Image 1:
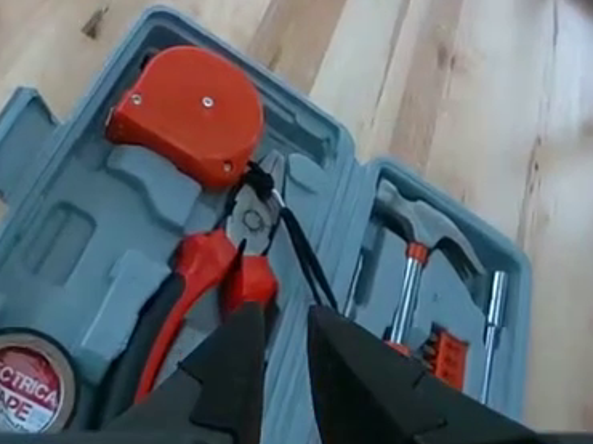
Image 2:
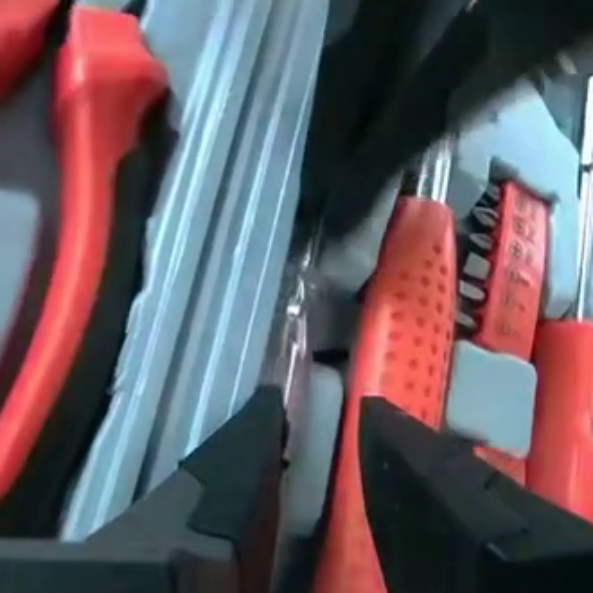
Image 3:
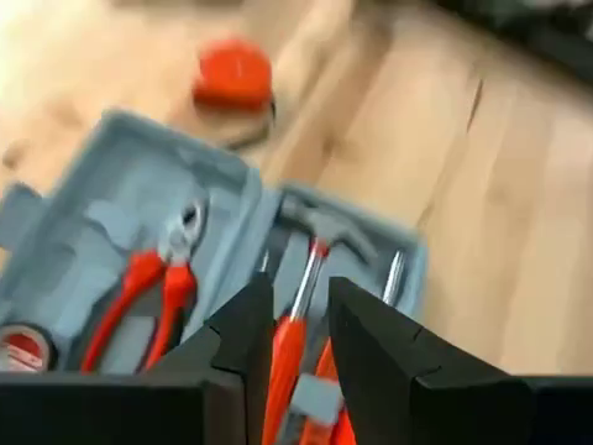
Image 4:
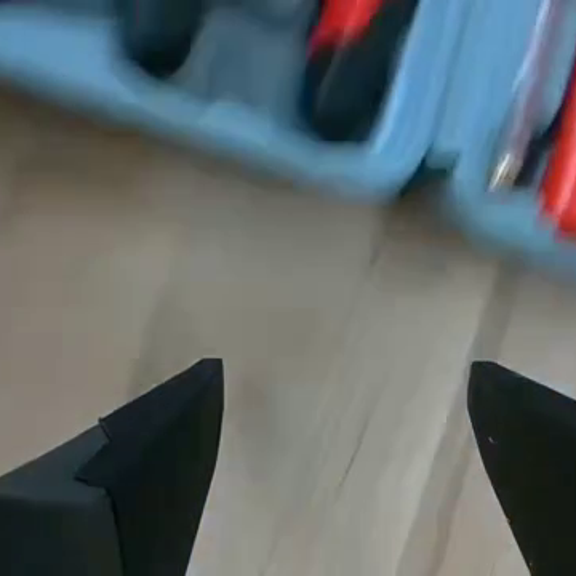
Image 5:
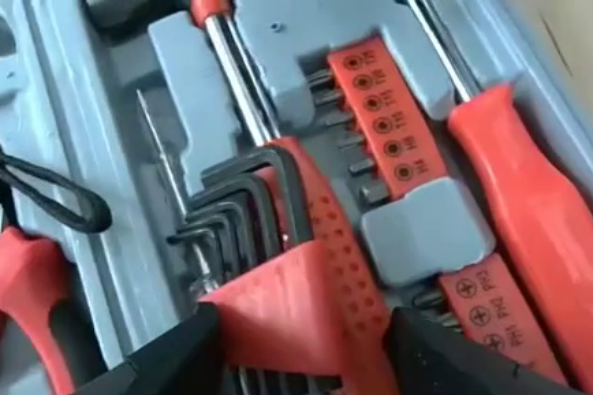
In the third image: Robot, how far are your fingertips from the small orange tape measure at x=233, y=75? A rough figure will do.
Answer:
The gap is 256mm.
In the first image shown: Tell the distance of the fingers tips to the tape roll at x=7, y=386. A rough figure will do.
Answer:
About 115mm from the tape roll at x=7, y=386.
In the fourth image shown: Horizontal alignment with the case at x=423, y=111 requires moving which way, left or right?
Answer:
Going by the photo, right.
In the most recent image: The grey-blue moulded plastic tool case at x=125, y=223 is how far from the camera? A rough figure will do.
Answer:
I'd say 119mm.
